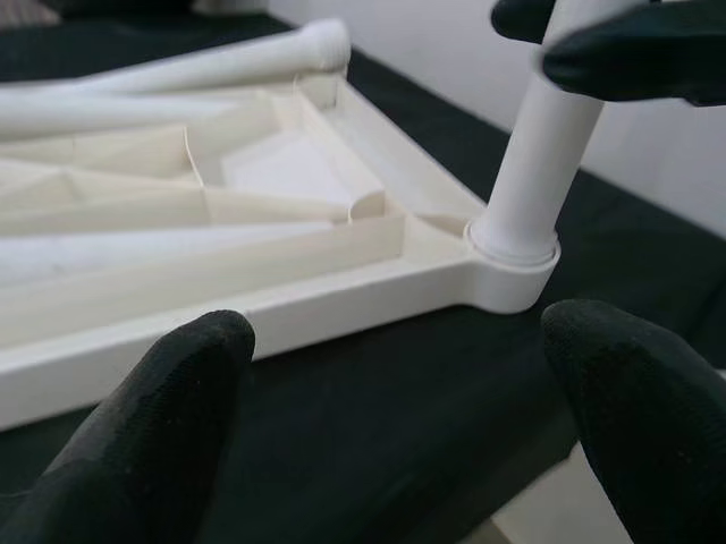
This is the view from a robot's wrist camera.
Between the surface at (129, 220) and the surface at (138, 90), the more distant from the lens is the surface at (138, 90).
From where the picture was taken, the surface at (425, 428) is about 225 mm away.
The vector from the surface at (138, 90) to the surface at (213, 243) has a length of 248 mm.
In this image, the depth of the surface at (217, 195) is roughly 301 mm.
